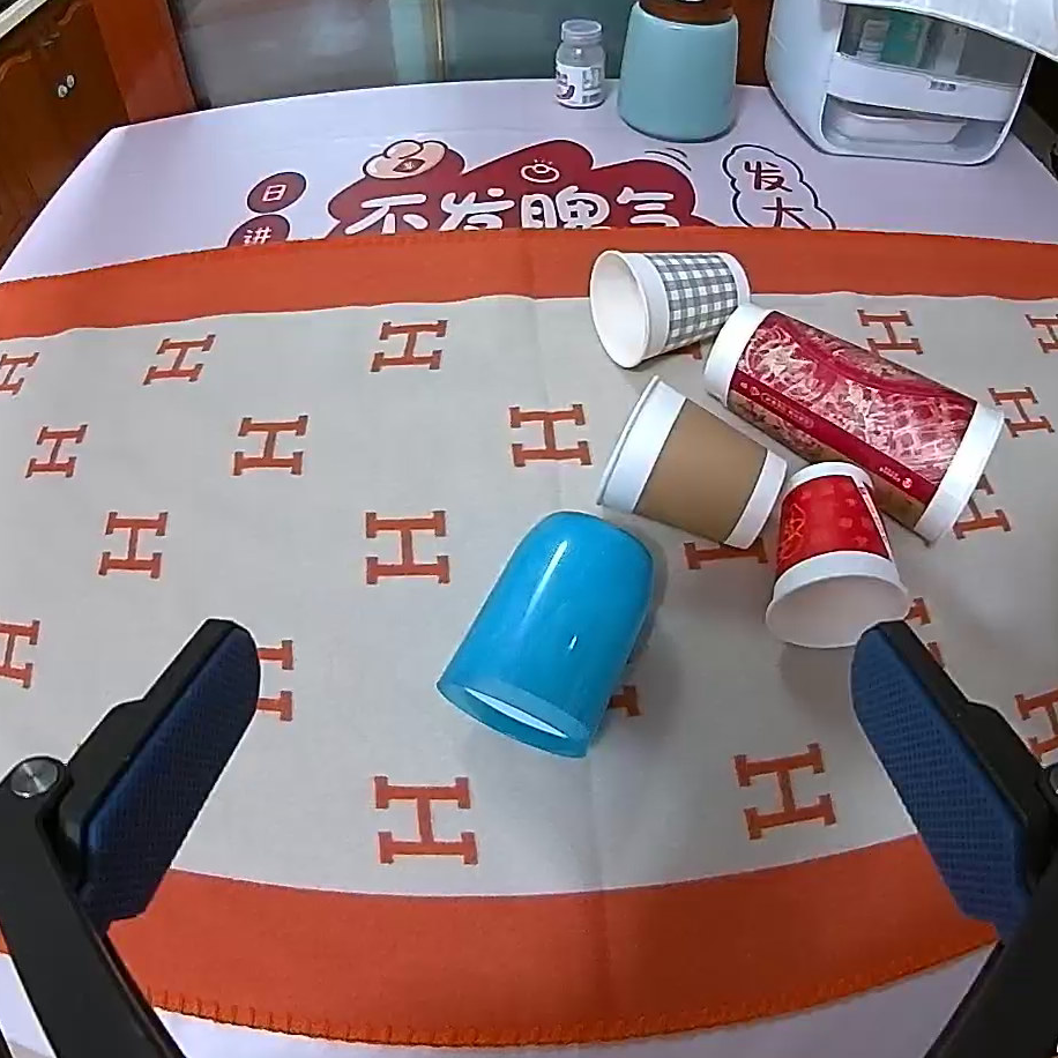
Would the brown paper cup located at (683,470) need a longer hook than the teal canister to pull it in to the camera?

No.

Using column numbers that increase to the right, is the column of the teal canister the smaller number compared with the small red paper cup located at (837,574)?

Yes.

Sweeping upward from the bottom border of the picture, would the teal canister be reached after the brown paper cup located at (683,470)?

Yes.

Someone told to hand over the right one of the teal canister and the small red paper cup located at (837,574), as seen in this photo, gives the teal canister. Was that wrong?

Yes.

